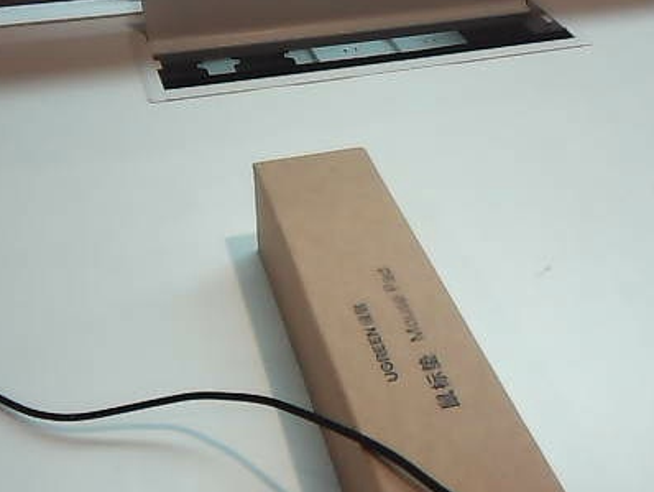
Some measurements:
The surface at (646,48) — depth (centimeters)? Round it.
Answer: Approximately 68 cm.
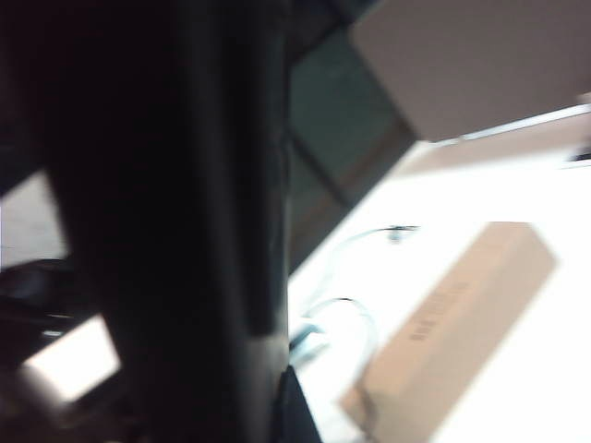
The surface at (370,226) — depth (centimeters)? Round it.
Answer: Approximately 93 cm.
